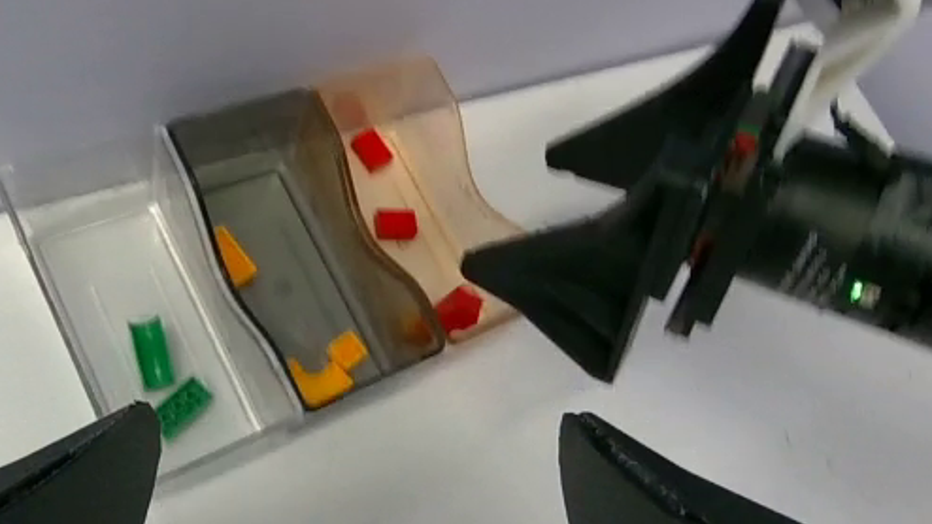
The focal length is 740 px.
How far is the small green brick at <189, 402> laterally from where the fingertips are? 9.4 centimeters left
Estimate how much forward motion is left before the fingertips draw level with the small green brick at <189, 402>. 12.8 centimeters
